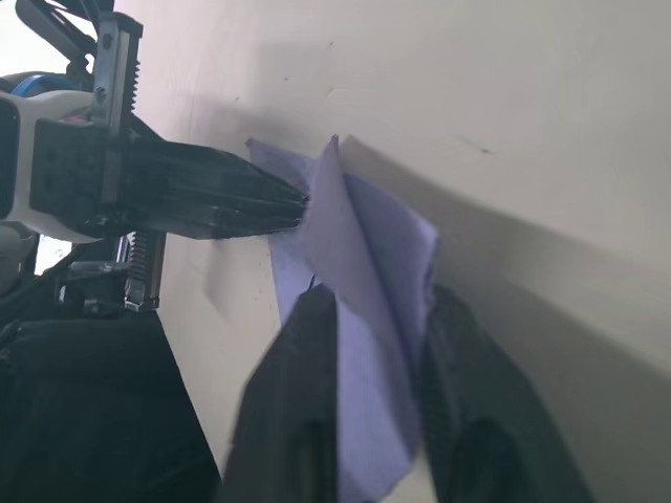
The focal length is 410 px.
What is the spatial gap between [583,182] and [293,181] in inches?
4.54

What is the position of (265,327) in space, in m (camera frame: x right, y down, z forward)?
(-0.031, 0.034, 0.182)

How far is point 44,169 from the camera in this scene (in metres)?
0.16

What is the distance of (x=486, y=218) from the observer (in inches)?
3.79

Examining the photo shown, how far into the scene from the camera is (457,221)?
0.331ft

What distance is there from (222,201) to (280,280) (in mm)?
41

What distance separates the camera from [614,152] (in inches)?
3.00

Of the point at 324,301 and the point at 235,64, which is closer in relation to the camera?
the point at 324,301

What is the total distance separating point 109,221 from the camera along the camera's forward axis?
0.17 metres

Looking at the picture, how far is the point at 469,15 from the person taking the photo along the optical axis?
10.3 centimetres

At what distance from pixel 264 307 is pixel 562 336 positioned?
128 millimetres

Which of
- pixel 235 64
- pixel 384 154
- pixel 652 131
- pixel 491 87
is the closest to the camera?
pixel 652 131

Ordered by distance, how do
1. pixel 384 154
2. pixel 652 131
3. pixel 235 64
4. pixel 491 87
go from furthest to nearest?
1. pixel 235 64
2. pixel 384 154
3. pixel 491 87
4. pixel 652 131

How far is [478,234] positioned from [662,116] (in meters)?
0.04

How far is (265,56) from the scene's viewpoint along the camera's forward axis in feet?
0.66

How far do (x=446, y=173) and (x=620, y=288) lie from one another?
48 millimetres

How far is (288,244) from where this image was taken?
0.559ft

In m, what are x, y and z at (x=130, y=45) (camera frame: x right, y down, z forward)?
(-0.083, -0.083, 0.163)

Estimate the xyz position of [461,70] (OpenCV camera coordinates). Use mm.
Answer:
(32, -46, 104)

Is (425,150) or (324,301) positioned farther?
(425,150)

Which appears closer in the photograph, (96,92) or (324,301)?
(324,301)

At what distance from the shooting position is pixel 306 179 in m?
0.17
